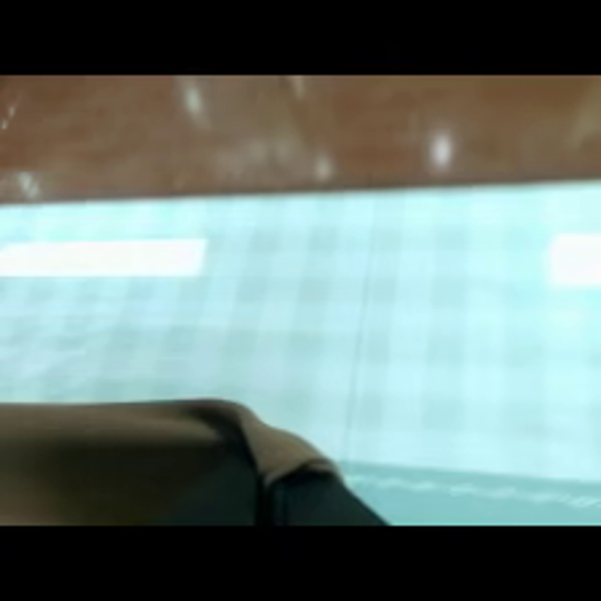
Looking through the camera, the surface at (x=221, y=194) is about 873 mm away.
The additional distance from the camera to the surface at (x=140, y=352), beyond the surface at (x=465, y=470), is 169 mm.
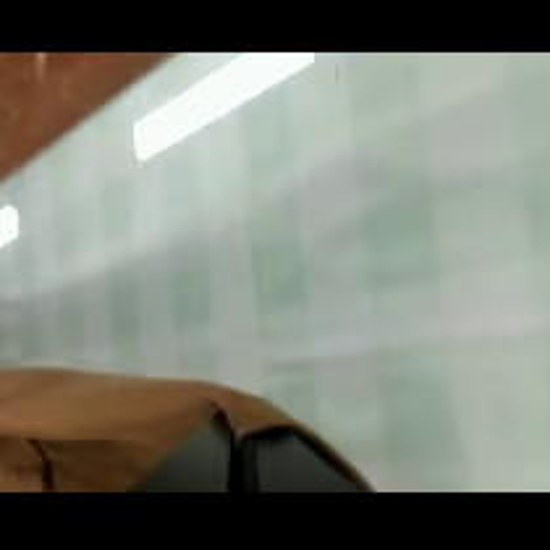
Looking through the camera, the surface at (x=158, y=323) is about 425 mm away.
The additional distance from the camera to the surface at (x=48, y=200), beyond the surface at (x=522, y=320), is 277 mm.
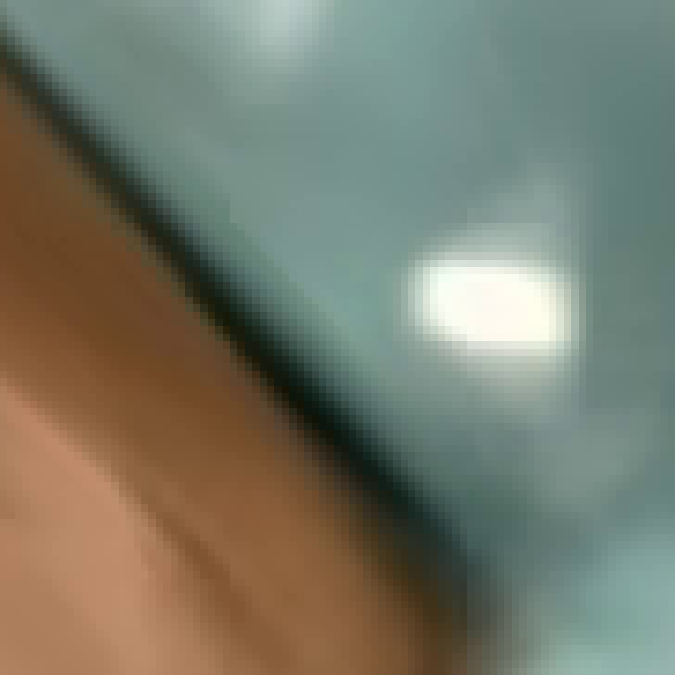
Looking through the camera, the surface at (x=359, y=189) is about 127 mm away.
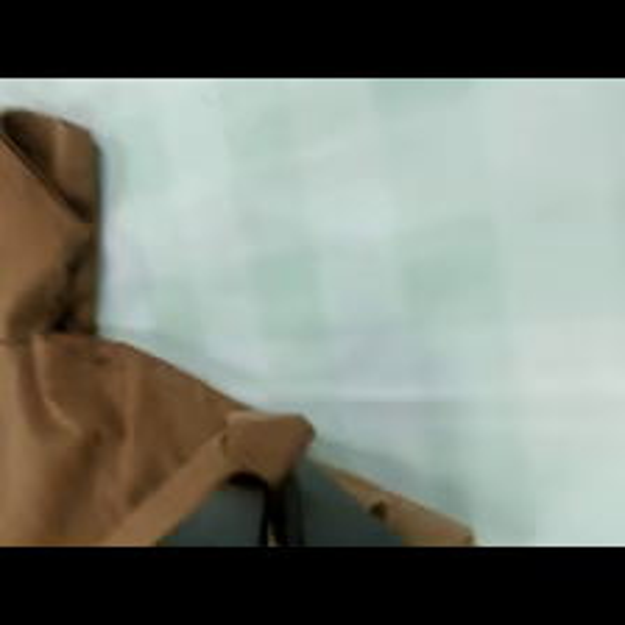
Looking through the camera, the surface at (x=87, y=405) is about 350 mm away.
